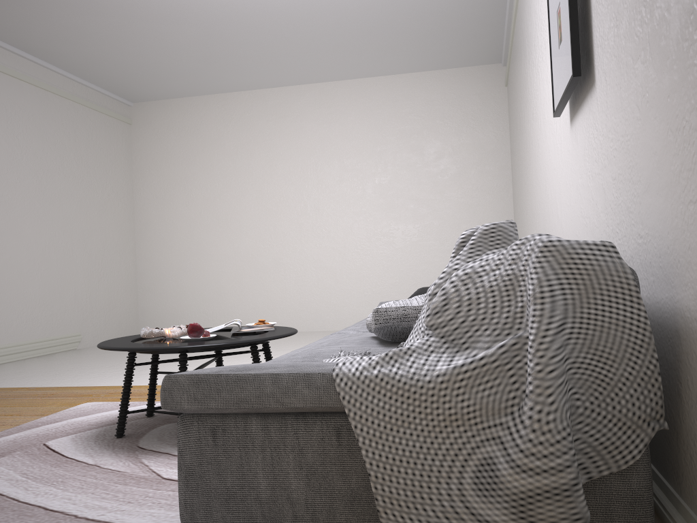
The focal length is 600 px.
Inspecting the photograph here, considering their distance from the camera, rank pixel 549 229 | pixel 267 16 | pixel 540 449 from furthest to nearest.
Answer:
pixel 267 16 → pixel 549 229 → pixel 540 449

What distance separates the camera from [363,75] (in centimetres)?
761

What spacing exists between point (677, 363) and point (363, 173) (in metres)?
6.59

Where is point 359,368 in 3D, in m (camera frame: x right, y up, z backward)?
(-0.03, -0.24, -1.33)

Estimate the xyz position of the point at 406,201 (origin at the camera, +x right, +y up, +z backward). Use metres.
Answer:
(0.43, 0.76, -7.61)

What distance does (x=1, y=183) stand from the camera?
5996 millimetres

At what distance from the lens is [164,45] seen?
6338mm

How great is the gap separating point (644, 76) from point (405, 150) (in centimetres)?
625

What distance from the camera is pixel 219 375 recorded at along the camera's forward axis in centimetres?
139

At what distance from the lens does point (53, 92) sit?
679 centimetres

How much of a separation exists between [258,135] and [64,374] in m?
4.09

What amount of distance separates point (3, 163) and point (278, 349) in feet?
10.9

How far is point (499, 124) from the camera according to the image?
7.41 metres

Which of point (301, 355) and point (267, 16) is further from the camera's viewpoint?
point (267, 16)

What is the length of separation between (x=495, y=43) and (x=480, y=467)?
634 cm

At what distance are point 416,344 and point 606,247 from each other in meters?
0.46

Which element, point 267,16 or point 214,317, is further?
point 214,317

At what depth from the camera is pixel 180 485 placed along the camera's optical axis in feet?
4.71

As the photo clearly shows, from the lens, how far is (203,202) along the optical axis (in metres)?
8.10

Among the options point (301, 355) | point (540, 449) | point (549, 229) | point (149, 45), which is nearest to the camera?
point (540, 449)

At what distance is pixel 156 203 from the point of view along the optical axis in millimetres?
8231

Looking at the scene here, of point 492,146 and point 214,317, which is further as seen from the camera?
point 214,317

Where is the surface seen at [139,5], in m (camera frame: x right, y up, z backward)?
(-2.09, 2.30, -5.41)
